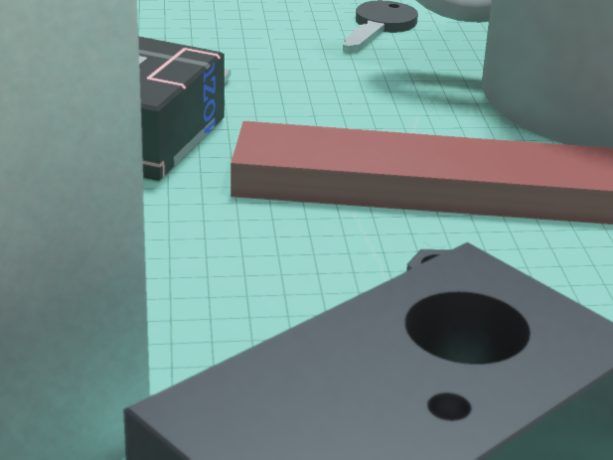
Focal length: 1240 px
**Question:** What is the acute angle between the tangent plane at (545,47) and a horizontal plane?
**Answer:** about 90 deg

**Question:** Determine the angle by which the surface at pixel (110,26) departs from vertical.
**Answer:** about 0 deg

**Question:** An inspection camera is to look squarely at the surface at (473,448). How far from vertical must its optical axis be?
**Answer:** about 0 deg

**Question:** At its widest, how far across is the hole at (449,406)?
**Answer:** about 7 millimeters

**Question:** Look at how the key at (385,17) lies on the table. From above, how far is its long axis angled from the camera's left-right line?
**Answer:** about 73 deg

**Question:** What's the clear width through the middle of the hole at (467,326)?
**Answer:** about 22 millimeters

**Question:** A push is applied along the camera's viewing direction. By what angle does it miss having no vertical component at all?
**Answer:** about 31 deg

